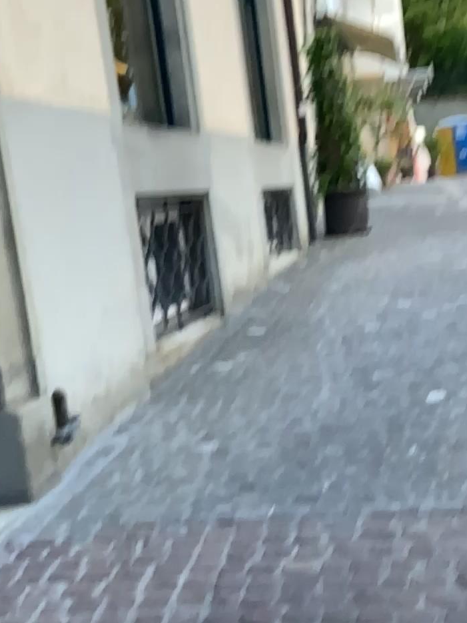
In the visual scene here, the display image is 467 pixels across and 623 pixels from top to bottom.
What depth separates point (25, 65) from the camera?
4483mm

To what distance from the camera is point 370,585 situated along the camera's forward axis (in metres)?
2.91

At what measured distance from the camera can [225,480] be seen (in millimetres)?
3981

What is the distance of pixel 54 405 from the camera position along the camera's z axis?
438 cm

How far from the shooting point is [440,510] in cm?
339

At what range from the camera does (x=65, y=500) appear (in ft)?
13.1
